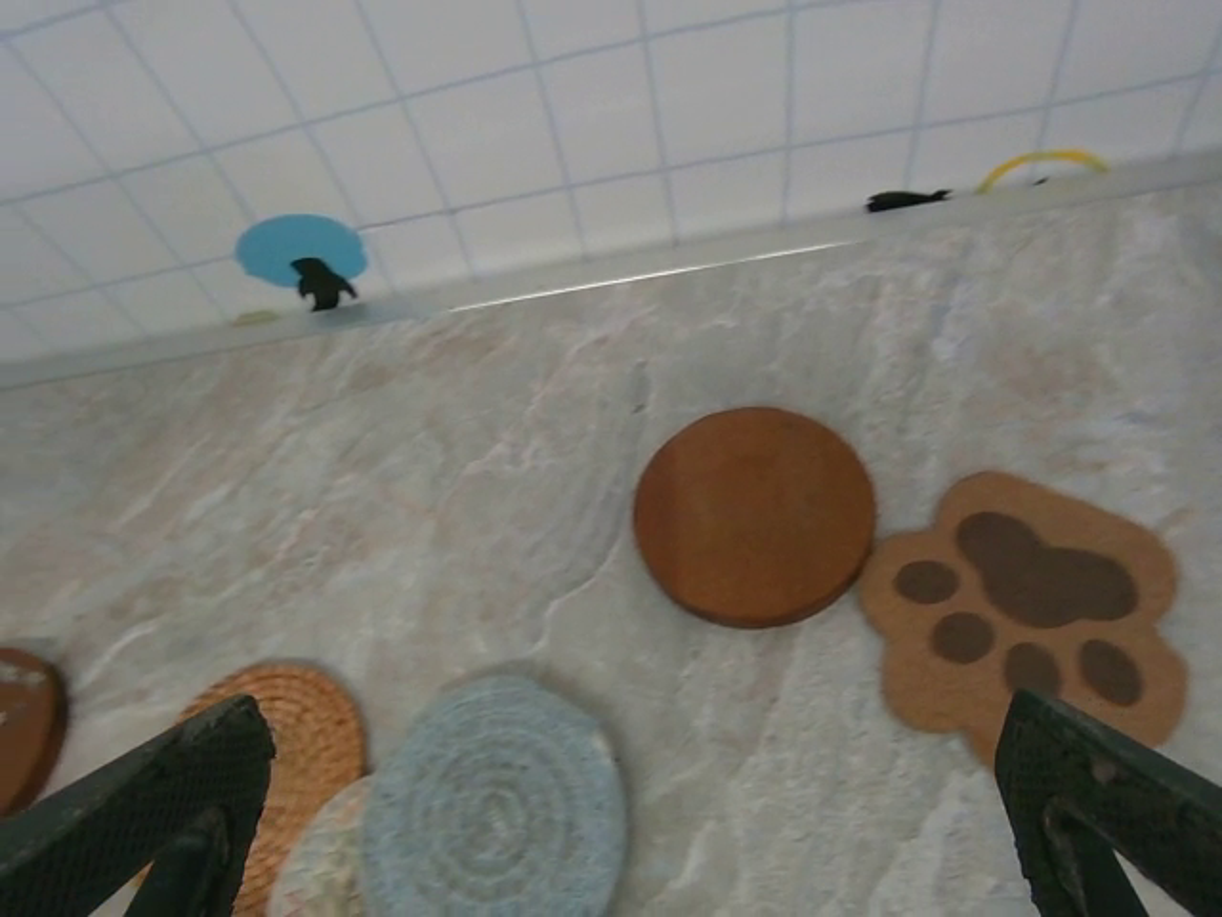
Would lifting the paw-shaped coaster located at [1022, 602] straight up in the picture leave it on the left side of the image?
no

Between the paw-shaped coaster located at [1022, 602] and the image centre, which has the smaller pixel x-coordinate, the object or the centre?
the centre

